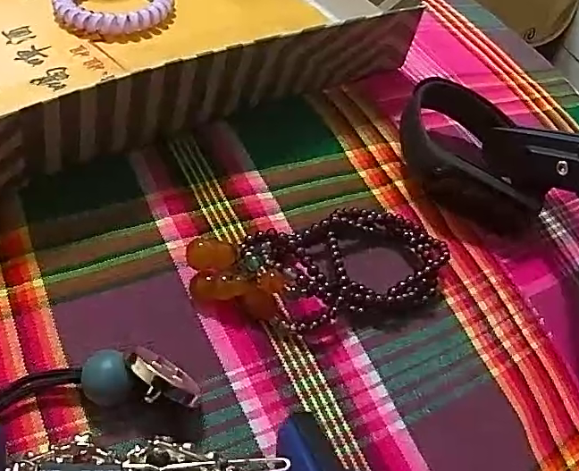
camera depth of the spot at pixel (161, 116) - 0.17 m.
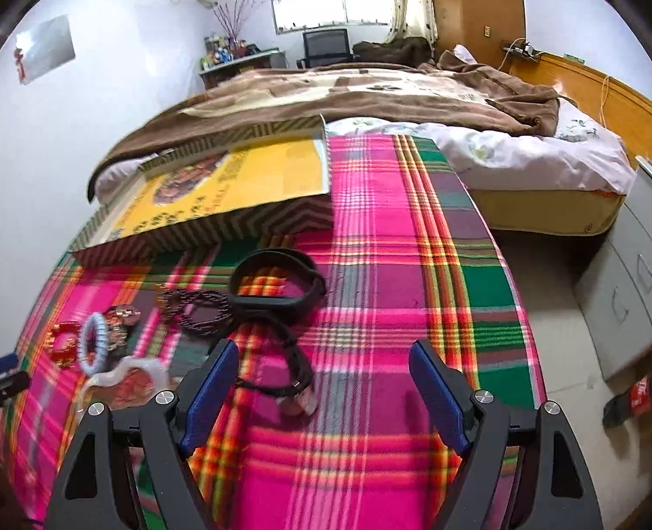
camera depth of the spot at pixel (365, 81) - 0.98 m.
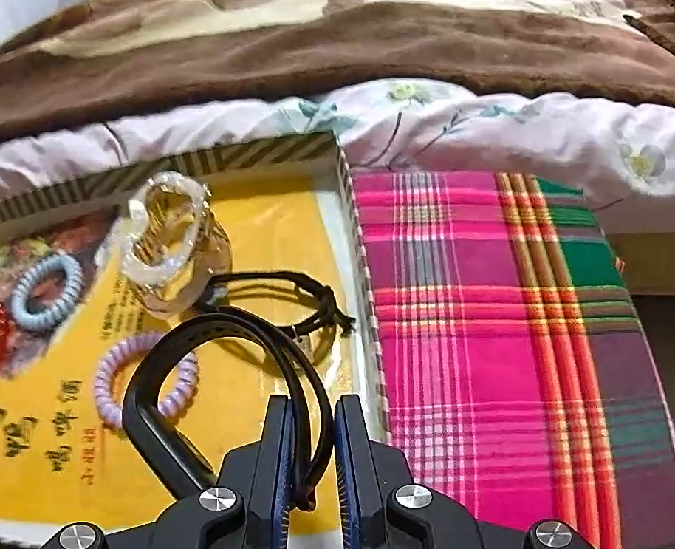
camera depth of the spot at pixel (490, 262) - 0.24 m.
